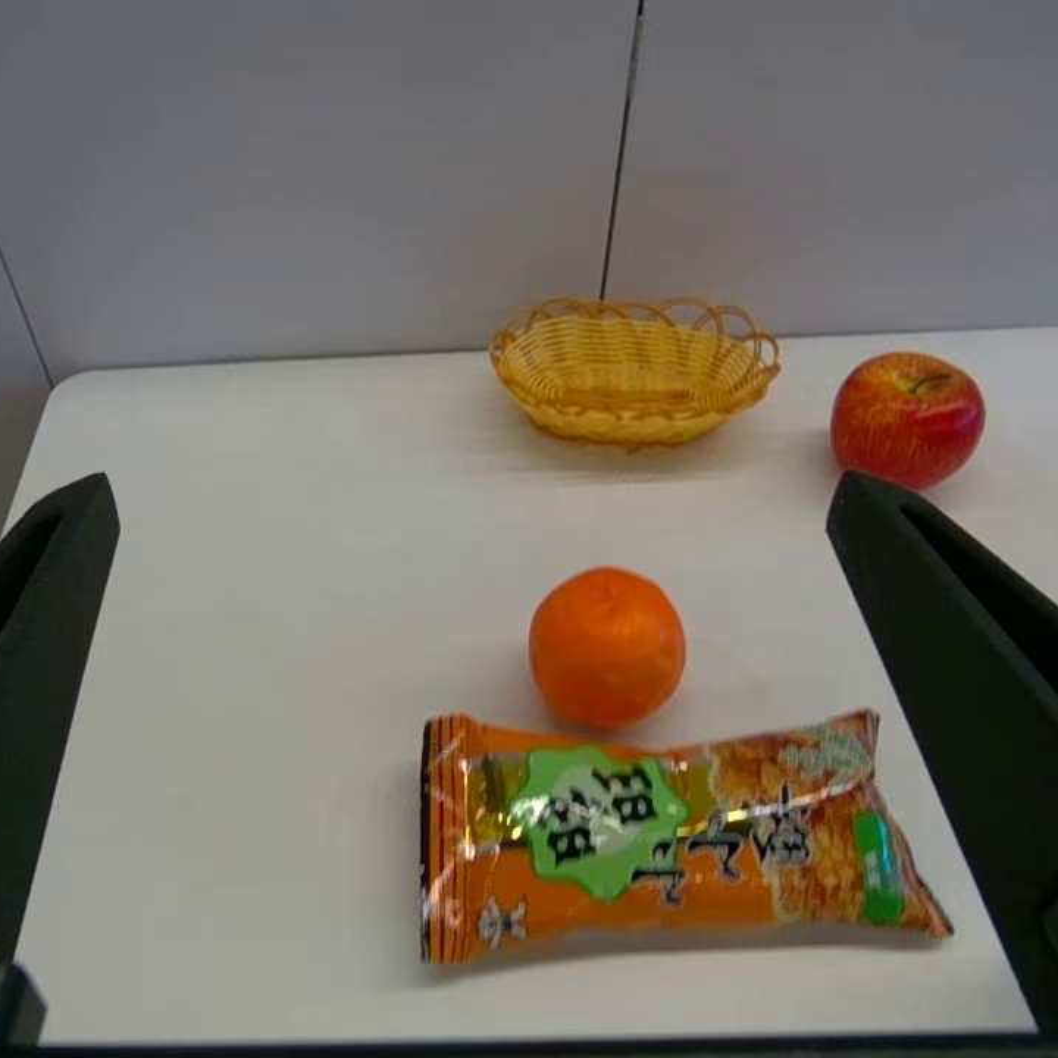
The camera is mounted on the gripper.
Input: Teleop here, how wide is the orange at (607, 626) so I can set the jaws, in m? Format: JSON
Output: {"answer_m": 0.074}
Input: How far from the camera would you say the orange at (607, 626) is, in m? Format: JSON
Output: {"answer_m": 0.438}
